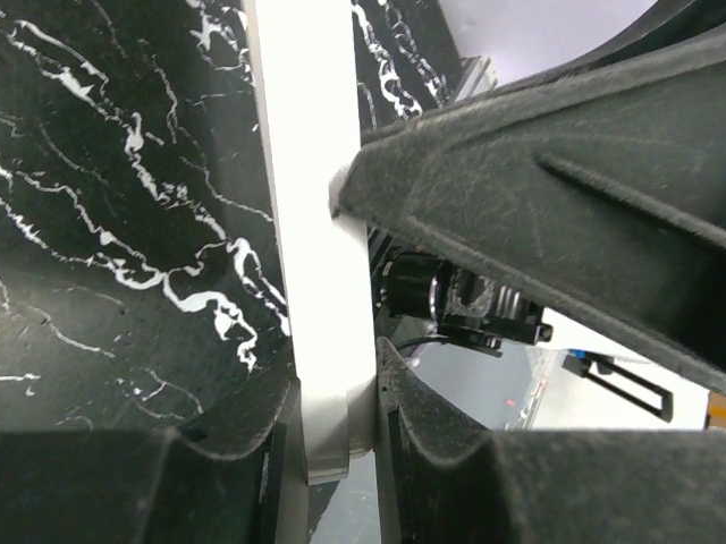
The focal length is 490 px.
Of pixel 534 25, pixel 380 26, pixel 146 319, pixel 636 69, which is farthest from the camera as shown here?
pixel 534 25

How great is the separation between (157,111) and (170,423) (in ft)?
0.82

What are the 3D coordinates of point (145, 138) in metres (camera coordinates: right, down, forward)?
(-0.124, -0.076, 0.275)

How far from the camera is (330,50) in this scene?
0.09m

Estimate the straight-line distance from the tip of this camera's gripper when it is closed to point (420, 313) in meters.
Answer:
0.30

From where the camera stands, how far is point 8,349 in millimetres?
234

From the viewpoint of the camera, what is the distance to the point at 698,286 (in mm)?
97

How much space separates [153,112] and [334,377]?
0.766ft

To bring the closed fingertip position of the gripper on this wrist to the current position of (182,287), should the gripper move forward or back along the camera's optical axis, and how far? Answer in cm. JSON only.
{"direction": "forward", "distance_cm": 15.5}

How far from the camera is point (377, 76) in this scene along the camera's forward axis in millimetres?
428

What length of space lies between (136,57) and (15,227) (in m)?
0.11

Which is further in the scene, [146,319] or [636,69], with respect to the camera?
[146,319]

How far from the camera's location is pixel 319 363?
0.347 ft

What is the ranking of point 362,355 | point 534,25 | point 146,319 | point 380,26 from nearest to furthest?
point 362,355 < point 146,319 < point 380,26 < point 534,25

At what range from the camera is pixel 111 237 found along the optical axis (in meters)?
0.27

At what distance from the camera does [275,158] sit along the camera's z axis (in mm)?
92

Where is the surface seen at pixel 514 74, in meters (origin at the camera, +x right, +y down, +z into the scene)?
(0.174, -0.227, 0.568)

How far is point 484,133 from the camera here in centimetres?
8.6

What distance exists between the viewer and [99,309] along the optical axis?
10.45 inches

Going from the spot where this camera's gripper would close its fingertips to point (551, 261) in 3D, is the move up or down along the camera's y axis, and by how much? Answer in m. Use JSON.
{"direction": "up", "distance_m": 0.021}

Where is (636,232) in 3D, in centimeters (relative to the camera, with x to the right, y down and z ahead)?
(5.2, -0.7, 9.4)

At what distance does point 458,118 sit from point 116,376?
26.4 centimetres

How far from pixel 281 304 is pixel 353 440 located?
26.4cm

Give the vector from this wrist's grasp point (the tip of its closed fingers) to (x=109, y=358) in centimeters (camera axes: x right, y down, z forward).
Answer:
(-13.8, 3.0, 12.4)

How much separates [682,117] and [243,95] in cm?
28.5

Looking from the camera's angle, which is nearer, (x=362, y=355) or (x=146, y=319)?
(x=362, y=355)

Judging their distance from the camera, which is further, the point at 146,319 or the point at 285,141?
the point at 146,319
